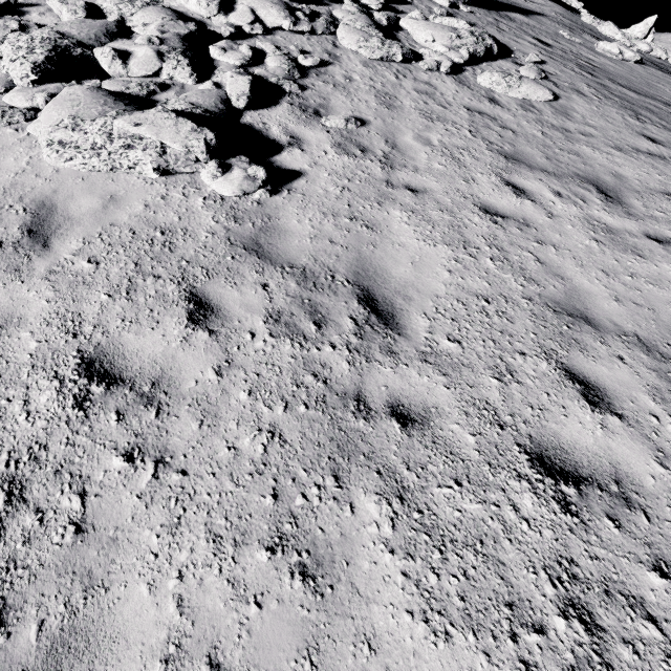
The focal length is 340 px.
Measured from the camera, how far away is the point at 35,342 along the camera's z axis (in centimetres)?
316

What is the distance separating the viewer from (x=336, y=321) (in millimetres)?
3730

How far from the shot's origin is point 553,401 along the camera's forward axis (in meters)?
3.33

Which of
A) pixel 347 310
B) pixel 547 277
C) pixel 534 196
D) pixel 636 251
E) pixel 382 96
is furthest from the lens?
pixel 382 96

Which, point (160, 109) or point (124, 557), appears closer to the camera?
point (124, 557)

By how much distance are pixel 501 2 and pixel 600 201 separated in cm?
2085

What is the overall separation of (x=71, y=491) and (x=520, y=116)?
10.8 m

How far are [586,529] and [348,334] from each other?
259 cm

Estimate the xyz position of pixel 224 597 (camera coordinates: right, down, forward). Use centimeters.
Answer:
(-73, 171, 220)

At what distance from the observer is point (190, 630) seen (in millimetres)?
2094

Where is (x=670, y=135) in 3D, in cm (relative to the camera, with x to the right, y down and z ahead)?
(883, -526, 884)

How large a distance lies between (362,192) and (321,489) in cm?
454

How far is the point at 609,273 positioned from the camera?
4848mm

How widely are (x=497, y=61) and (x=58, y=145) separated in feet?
40.0

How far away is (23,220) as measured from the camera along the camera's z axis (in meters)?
4.09

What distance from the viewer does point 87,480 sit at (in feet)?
8.29

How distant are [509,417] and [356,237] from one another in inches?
117

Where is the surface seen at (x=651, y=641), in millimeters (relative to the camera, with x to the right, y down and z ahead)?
(2118, 2048, 2248)

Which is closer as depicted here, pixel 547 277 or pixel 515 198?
pixel 547 277

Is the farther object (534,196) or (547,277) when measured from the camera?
(534,196)

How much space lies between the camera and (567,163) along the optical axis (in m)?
7.07

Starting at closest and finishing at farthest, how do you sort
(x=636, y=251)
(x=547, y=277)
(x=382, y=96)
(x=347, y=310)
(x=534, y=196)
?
(x=347, y=310), (x=547, y=277), (x=636, y=251), (x=534, y=196), (x=382, y=96)

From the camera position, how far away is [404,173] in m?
5.97
